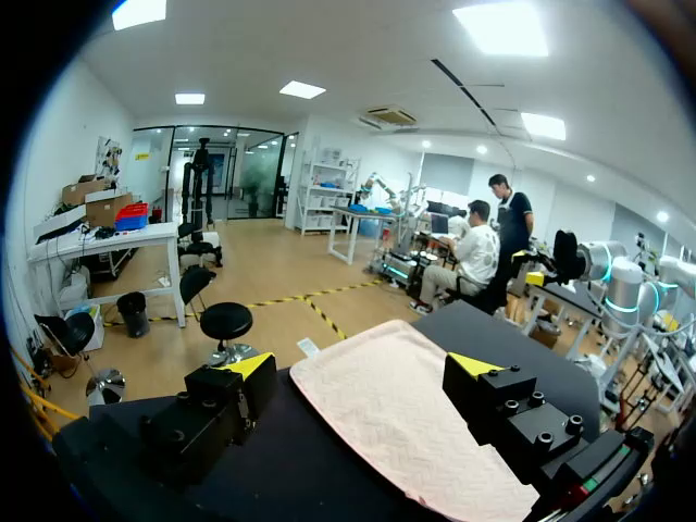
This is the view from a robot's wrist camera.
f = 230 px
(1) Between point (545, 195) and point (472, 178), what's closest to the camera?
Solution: Point (545, 195)
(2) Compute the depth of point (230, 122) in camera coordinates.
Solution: About 3.39 metres
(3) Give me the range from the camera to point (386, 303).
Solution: About 2.28 metres
